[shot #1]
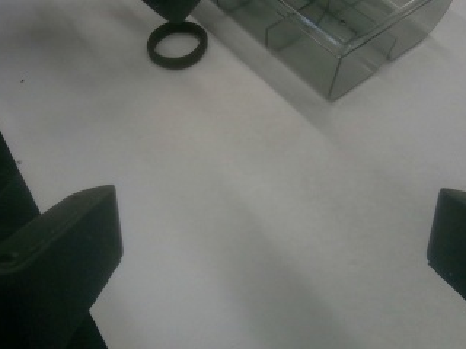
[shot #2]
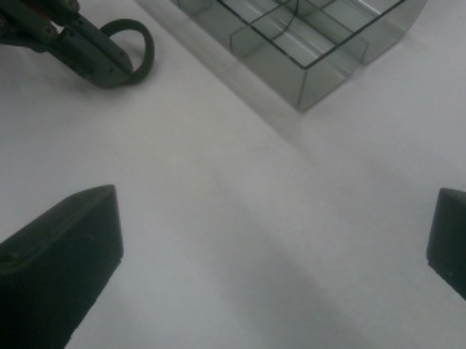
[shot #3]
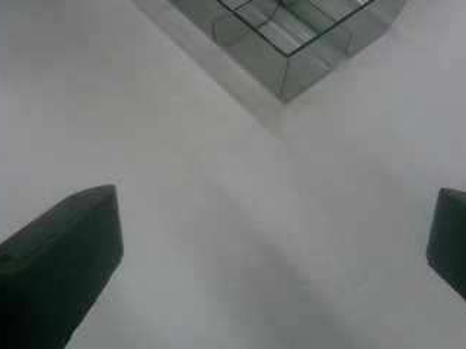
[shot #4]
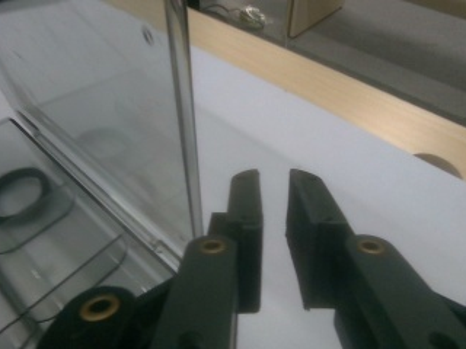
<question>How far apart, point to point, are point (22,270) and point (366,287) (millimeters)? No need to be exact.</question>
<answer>~213 millimetres</answer>
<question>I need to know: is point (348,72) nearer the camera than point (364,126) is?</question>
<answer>no</answer>
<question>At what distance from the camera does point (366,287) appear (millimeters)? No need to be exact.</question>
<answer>~57 millimetres</answer>
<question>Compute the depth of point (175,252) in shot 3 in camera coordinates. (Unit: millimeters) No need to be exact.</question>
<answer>~160 millimetres</answer>
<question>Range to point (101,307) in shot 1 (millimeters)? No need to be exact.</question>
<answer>~159 millimetres</answer>
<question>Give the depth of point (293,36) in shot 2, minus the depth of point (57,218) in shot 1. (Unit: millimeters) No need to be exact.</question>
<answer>156 millimetres</answer>
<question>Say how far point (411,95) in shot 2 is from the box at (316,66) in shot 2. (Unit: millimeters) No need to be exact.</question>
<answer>~87 millimetres</answer>
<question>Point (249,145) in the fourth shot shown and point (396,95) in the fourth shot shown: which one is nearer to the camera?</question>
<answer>point (249,145) in the fourth shot shown</answer>
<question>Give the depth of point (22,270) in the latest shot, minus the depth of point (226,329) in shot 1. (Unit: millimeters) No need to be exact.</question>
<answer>46 millimetres</answer>
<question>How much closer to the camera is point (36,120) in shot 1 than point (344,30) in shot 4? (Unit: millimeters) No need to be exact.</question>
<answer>1688 millimetres</answer>
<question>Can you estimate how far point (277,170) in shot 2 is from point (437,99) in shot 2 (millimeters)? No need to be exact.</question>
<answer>~121 millimetres</answer>
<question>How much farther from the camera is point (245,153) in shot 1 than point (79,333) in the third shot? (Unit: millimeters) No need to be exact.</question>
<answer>53 millimetres</answer>
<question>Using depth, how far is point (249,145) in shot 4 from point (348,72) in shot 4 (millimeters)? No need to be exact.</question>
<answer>~1561 millimetres</answer>
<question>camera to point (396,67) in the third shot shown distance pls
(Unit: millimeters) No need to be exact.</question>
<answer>~213 millimetres</answer>
